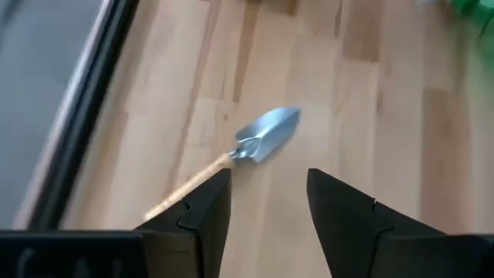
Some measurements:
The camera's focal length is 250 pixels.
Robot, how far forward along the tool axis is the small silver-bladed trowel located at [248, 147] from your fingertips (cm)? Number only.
12.6
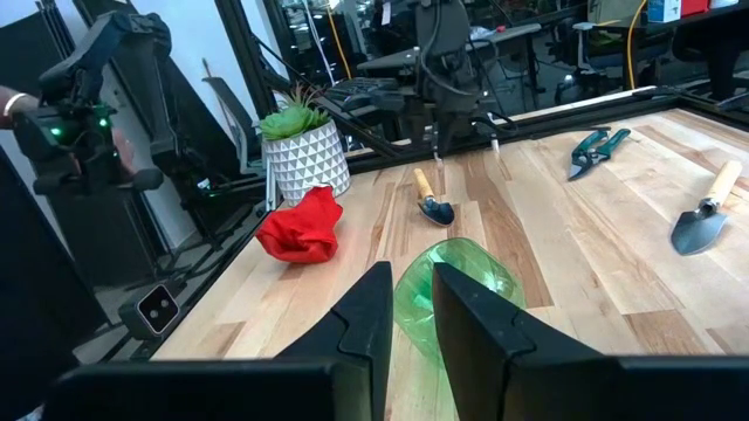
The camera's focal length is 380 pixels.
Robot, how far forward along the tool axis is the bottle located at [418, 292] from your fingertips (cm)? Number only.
13.9
